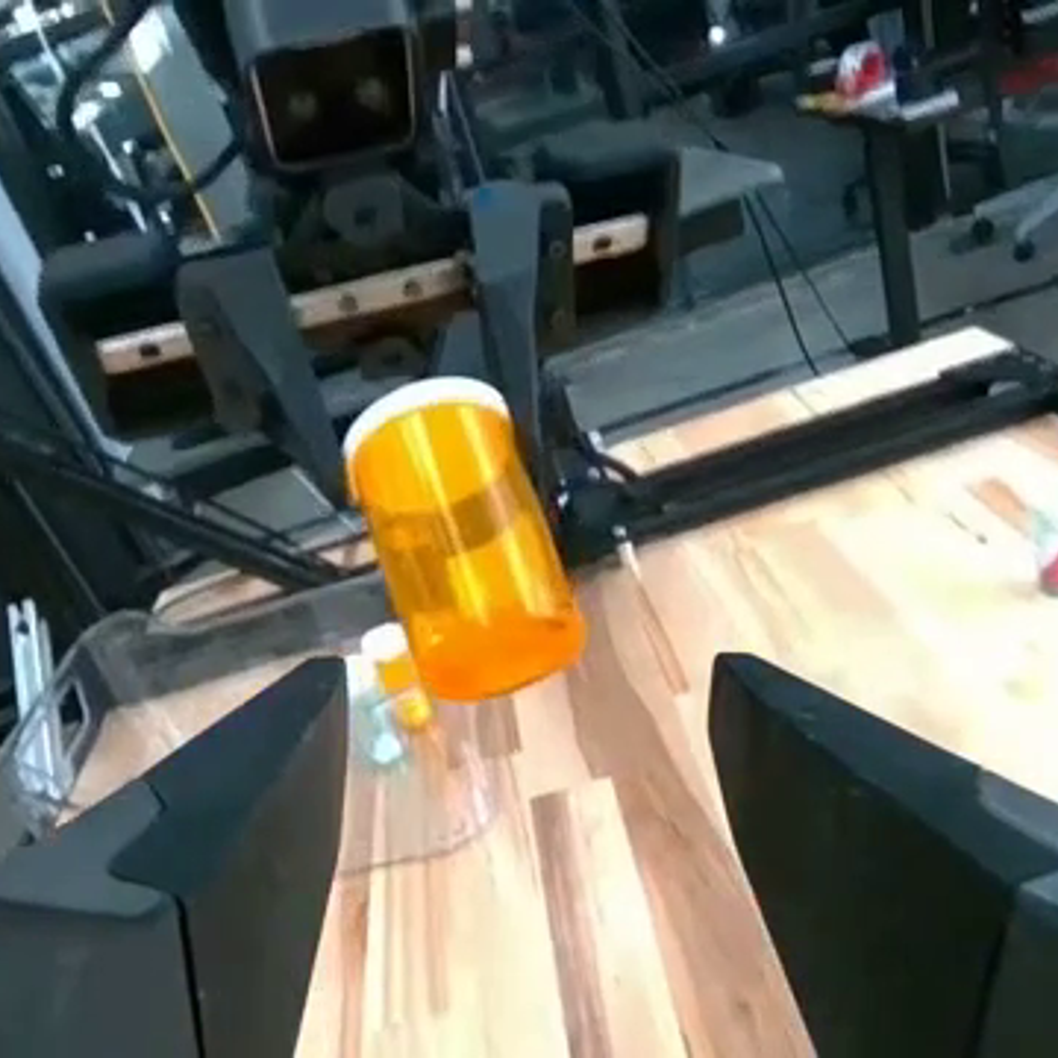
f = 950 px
**Question:** Sanity check: how long is the orange medicine bottle near column 474, row 574 really? Round it.
**Answer:** 7 centimetres

**Question:** Width across the orange medicine bottle near column 474, row 574, please. Round it.
**Answer:** 4 centimetres

**Question:** Compare the depth of the small bottle near column 409, row 718 and the orange medicine bottle near column 474, row 574; which is closer to the camera?
**Answer:** the orange medicine bottle

